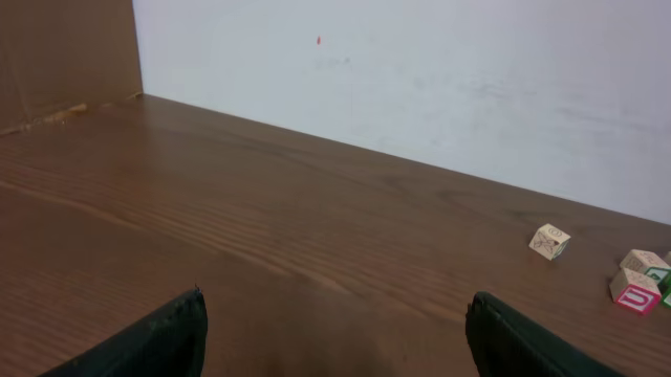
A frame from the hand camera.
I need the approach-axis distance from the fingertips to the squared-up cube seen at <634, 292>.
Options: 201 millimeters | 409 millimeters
201 millimeters
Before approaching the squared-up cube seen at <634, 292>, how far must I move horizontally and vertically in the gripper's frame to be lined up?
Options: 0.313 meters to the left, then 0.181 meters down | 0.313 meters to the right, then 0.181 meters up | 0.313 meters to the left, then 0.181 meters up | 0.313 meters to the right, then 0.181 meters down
0.313 meters to the right, then 0.181 meters down
